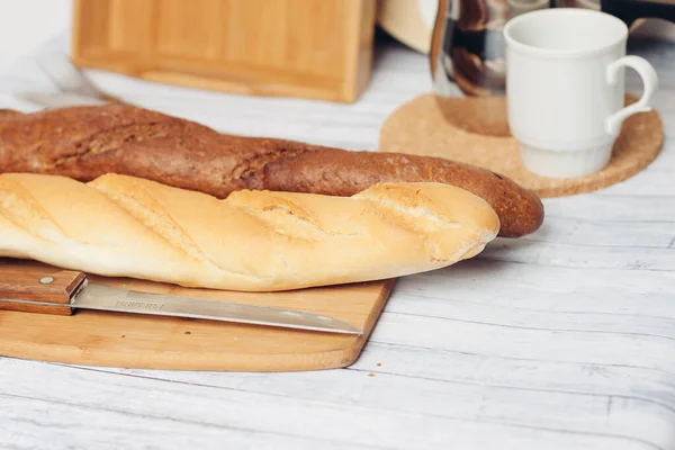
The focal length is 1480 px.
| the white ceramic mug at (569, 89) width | 9.2 cm. |
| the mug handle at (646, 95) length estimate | 4.9 cm. |
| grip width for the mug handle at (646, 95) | 2.9 cm. |
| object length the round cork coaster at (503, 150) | 18.3 cm. |
